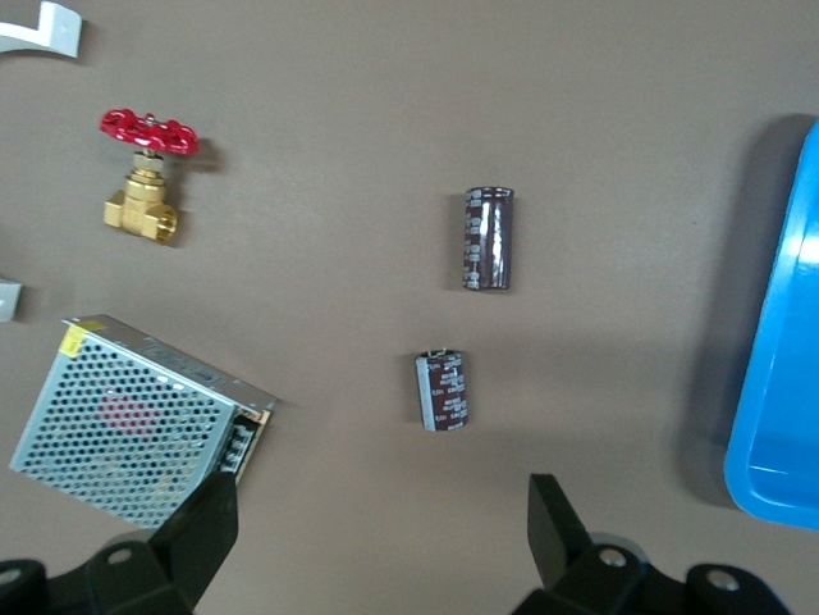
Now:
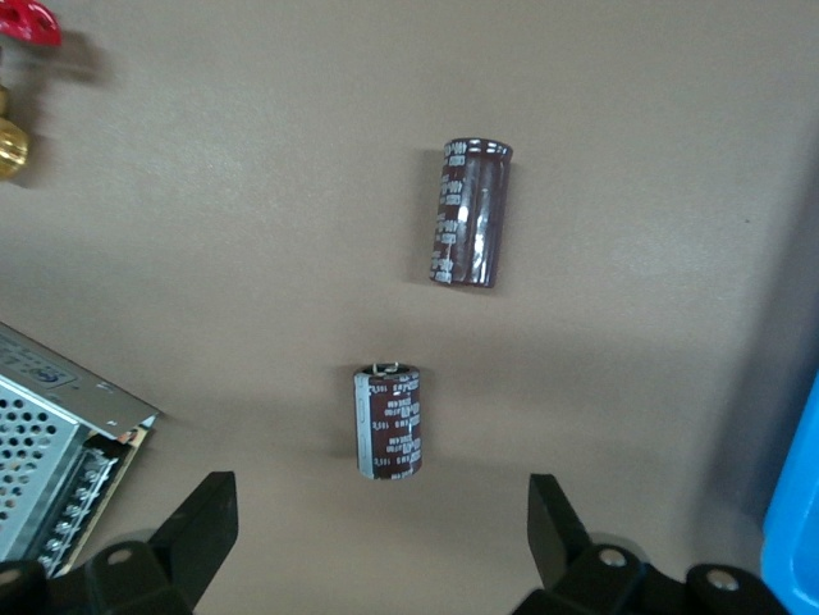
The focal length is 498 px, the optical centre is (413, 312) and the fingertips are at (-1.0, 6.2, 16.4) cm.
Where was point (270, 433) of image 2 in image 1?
[357, 407]
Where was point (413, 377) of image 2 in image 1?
[458, 356]
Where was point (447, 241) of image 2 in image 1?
[473, 259]
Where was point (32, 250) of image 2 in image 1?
[182, 291]
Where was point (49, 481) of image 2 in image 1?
[216, 447]
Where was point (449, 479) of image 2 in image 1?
[489, 432]
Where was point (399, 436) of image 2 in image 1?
[451, 399]
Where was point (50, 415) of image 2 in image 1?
[215, 401]
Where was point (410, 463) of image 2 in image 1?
[460, 418]
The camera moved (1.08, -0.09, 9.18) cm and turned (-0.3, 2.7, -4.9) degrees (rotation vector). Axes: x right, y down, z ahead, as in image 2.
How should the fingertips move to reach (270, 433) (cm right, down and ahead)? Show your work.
In image 1: (357, 407)
Lens distortion: small
Corrected for the turn = (357, 407) rotated by (0.3, -2.7, 4.9) degrees = (325, 399)
Parallax in x = 325 − 270 = 55 px
Pixels from centre = 325 − 413 = -88 px
Depth = (focal length × move right − pixels from centre × move ahead) ÷ parallax = (498 × 1.08 − (-88) × 9.18) ÷ 55 = (537.84 − (-807.84)) ÷ 55 = 1345.68 ÷ 55 = 24.5 cm
Right of the camera = (x − centre x) × depth ÷ focal length = (270 − 413) × 24.5 ÷ 498 = -7.0 cm
Down from the camera = (y − centre y) × depth ÷ focal length = (433 − 312) × 24.5 ÷ 498 = 6.0 cm
Offset = (right, down, depth) − fingertips = (-7.0, 6.0, 24.5) − (-1.0, 6.2, 16.4) = (-6.0, -0.2, 8.1) cm
Would the fingertips close on that exact spot? no
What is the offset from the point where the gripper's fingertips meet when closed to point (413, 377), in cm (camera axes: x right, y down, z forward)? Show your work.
In image 1: (458, 356)
Lens distortion: small
Corrected for the turn = (458, 356) rotated by (0.3, -2.7, 4.9) degrees = (431, 356)
Parallax in y = 356 − 377 = -21 px
Pixels from centre = 356 − 312 = 44 px
Depth = (focal length × move down − pixels from centre × move ahead) ÷ parallax = (498 × (-0.09) − 44 × 9.18) ÷ (-21) = (-44.82 − 403.92) ÷ (-21) = -448.74 ÷ (-21) = 21.4 cm
Right of the camera = (x − centre x) × depth ÷ focal length = (413 − 413) × 21.4 ÷ 498 = 0.0 cm
Down from the camera = (y − centre y) × depth ÷ focal length = (377 − 312) × 21.4 ÷ 498 = 2.8 cm
Offset = (right, down, depth) − fingertips = (0.0, 2.8, 21.4) − (-1.0, 6.2, 16.4) = (1.0, -3.4, 5.0) cm
Would the fingertips close on that exact spot? no
